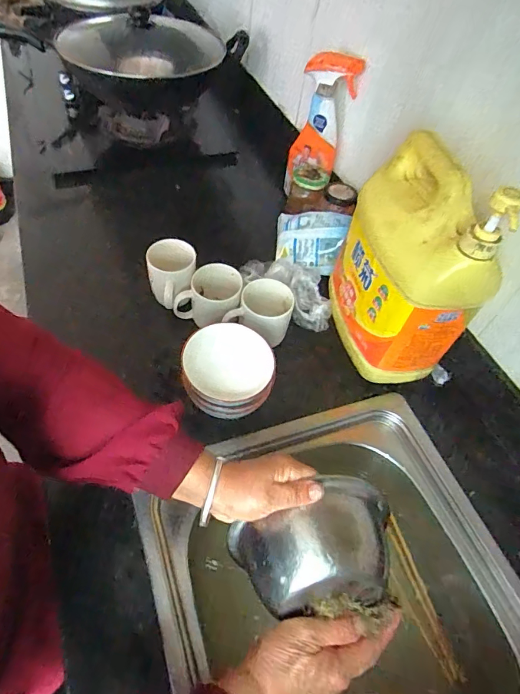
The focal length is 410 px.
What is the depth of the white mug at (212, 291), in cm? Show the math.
Opposite edges: (236, 269), (195, 324)
Physical size ≈ 10.9 cm
Apparent size = √((236 − 195)² + (324 − 269)²) = 69 px
Depth = focal length × physical size ÷ apparent size = 410 × 10.9 ÷ 69 = 64.8 cm
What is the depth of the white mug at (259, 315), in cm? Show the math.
Opposite edges: (227, 312), (282, 341)
Physical size ≈ 9.7 cm
Apparent size = √((282 − 227)² + (341 − 312)²) = 62 px
Depth = focal length × physical size ÷ apparent size = 410 × 9.7 ÷ 62 = 64.1 cm
